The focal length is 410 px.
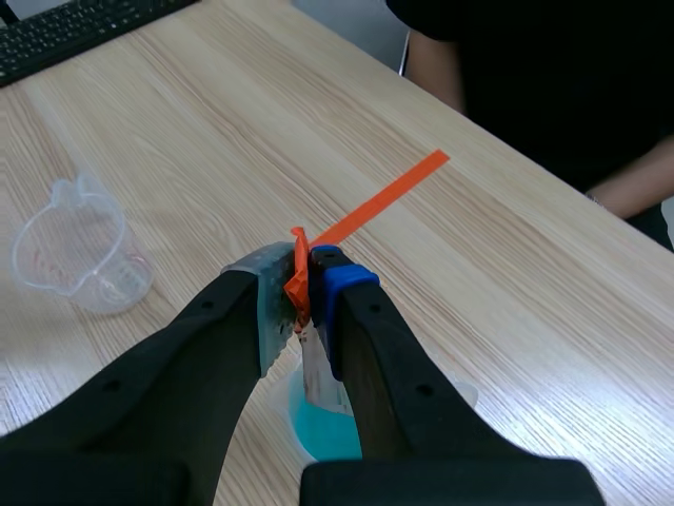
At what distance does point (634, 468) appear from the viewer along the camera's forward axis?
1.044 feet

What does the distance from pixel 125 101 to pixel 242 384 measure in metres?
0.582

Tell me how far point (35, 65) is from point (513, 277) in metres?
0.706

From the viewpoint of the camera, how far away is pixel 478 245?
42.1cm

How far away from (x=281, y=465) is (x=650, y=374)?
322 mm

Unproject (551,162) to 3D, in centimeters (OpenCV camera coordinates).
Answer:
(29.2, -12.3, 57.4)

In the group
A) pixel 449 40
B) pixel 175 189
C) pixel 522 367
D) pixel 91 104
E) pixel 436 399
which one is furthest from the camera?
pixel 449 40

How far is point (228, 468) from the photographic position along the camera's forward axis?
1.090 feet

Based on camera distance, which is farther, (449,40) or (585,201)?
(449,40)

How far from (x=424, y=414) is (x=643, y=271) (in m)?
0.438

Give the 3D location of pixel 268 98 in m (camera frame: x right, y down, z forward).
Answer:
(-0.100, -0.201, 0.544)

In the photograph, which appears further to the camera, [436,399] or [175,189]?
[175,189]

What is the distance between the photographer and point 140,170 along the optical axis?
49.4 centimetres

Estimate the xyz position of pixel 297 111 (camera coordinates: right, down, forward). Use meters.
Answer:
(-0.059, -0.179, 0.530)

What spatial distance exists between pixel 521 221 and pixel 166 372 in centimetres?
42.6

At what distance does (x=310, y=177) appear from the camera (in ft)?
1.558

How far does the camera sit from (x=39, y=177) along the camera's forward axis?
19.47 inches

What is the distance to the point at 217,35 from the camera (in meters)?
0.618

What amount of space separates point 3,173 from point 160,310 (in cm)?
30.1

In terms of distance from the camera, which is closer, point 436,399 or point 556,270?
point 436,399

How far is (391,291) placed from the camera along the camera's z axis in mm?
401

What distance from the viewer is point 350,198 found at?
18.00 inches

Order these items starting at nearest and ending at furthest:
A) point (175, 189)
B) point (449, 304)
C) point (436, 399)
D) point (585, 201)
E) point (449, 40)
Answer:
point (436, 399)
point (449, 304)
point (585, 201)
point (175, 189)
point (449, 40)
